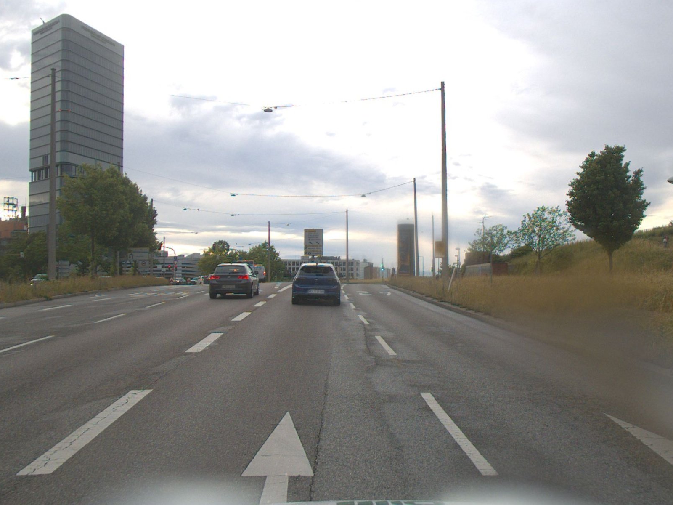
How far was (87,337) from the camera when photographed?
12.9 m

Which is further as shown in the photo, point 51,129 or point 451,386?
point 51,129

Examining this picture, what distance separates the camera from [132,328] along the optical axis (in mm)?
14643

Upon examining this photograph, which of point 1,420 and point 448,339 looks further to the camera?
point 448,339

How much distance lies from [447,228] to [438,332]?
25099 mm

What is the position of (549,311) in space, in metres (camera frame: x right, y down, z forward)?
(5.08, 1.34, 16.10)

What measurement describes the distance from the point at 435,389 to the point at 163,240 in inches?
2760

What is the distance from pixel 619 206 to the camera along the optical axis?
34.6 meters

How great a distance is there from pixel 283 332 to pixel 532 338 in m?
4.93

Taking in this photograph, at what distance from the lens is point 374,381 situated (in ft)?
26.9

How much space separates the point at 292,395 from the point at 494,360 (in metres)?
3.83

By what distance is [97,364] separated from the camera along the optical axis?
960cm

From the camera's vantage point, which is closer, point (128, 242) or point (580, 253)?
point (128, 242)

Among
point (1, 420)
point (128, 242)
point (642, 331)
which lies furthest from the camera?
point (128, 242)

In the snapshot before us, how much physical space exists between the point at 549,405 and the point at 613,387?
58.0 inches

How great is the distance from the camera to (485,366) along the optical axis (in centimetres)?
942

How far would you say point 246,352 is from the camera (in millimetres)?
10626

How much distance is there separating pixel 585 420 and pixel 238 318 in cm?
1165

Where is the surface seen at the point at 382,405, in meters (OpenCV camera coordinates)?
(0.47, 1.45, 6.80)

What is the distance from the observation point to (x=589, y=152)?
35871mm

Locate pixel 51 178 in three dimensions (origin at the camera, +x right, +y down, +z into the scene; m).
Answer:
(-15.78, -3.89, 37.99)

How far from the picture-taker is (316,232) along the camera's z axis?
248 ft

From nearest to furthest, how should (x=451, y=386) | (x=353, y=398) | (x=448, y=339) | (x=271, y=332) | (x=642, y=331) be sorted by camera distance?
(x=353, y=398)
(x=451, y=386)
(x=642, y=331)
(x=448, y=339)
(x=271, y=332)
